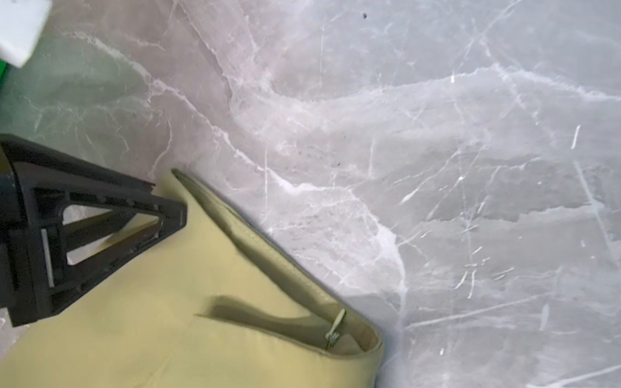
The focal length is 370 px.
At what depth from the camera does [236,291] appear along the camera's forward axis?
0.725 feet

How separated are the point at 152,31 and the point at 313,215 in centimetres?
21.1

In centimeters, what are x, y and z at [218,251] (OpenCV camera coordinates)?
(-5.3, 3.3, 23.2)

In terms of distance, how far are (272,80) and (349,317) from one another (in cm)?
15.5

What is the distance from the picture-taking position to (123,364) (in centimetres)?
24.2

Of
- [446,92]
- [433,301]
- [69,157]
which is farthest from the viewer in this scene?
[69,157]

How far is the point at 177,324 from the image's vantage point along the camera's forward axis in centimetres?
23.3

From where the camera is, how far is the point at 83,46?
1.192 ft

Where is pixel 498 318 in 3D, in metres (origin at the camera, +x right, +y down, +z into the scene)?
(0.088, 0.055, 0.156)

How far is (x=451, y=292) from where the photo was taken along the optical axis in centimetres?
16.9

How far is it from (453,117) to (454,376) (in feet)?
0.414

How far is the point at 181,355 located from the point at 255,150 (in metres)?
0.124

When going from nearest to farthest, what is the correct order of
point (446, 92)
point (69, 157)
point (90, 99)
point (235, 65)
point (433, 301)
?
point (433, 301)
point (446, 92)
point (69, 157)
point (235, 65)
point (90, 99)

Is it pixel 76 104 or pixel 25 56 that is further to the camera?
pixel 76 104

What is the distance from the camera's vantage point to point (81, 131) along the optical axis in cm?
33.0

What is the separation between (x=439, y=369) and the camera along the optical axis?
0.161 meters

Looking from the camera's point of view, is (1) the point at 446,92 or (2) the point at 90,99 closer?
(1) the point at 446,92

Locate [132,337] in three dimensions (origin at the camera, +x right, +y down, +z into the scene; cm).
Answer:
(-10.8, 8.5, 24.4)

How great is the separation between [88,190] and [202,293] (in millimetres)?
77

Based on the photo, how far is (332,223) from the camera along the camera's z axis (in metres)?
0.209

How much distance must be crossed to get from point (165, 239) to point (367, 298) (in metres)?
0.137

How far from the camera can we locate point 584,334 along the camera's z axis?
0.454 ft
